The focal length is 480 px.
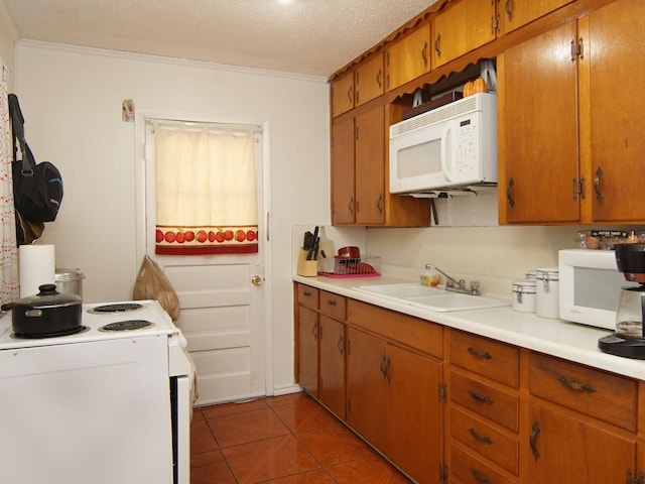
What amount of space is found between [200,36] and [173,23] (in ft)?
0.70

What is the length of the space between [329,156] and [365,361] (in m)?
1.72

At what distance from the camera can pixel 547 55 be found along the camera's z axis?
1876 millimetres

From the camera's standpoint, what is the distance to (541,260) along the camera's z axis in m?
2.32

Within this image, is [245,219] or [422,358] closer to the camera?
[422,358]

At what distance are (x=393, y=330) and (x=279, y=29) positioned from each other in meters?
1.84

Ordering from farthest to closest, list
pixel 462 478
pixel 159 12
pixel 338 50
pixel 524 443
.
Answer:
pixel 338 50 → pixel 159 12 → pixel 462 478 → pixel 524 443

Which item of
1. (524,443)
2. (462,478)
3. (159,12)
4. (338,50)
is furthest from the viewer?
(338,50)

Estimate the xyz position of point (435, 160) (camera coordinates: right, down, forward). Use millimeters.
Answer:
(588, -421, 2484)

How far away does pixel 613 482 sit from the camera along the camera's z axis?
4.44 ft

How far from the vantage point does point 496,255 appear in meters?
2.63

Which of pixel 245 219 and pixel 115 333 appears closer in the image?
pixel 115 333

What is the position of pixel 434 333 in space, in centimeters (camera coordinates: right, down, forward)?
(50, 40, 212)

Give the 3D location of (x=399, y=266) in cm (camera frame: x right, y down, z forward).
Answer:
(56, 18, 349)

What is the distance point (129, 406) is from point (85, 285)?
1734 mm

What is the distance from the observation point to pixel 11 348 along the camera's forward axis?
4.98ft

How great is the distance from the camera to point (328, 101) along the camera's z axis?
3.76 meters

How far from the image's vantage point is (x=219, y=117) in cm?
343

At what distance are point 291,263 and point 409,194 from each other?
119 cm

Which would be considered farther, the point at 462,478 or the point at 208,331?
the point at 208,331

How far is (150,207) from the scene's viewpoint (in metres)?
3.30

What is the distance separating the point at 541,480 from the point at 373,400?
1141 mm

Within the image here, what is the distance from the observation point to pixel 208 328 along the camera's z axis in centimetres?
347
